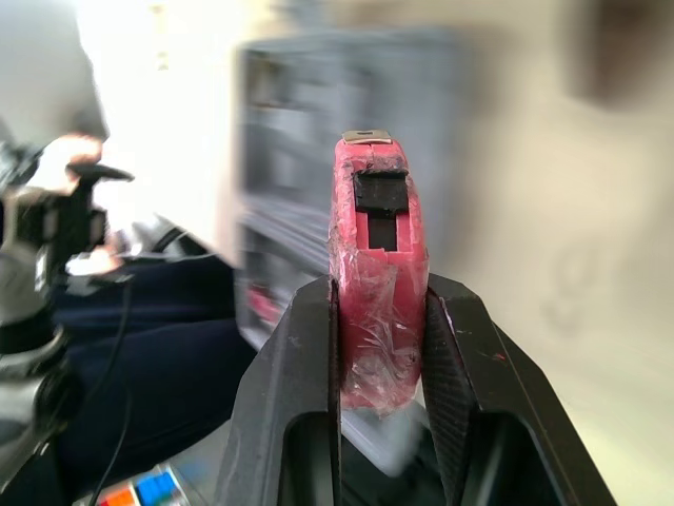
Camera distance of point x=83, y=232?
approximately 33.8 centimetres
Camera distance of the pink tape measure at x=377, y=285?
approximately 7.5 centimetres
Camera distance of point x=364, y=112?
approximately 22.6 centimetres
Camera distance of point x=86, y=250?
approximately 34.2 centimetres
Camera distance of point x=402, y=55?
approximately 19.5 centimetres
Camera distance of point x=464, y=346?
approximately 6.5 centimetres
